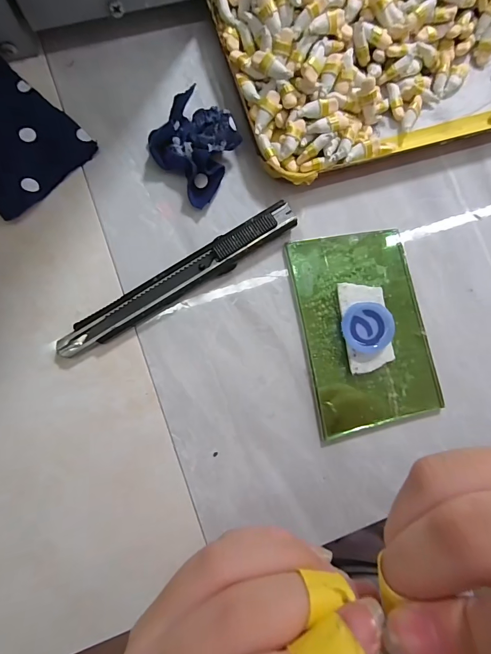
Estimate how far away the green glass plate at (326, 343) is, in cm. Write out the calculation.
Edges: (344, 234), (382, 426)
True size parallel to the image plane ≈ 10.5 cm
Apparent size = √((382 - 344)² + (426 - 234)²) = 196 px
Focal length ≈ 350 px
Distance = focal length × true size / apparent size = 350 × 10.5 / 196 = 18.8 cm
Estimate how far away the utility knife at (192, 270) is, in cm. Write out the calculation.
Edges: (57, 355), (293, 212)
True size parallel to the image plane ≈ 14.0 cm
Apparent size = √((293 - 57)² + (355 - 212)²) = 276 px
Distance = focal length × true size / apparent size = 350 × 14.0 / 276 = 17.8 cm
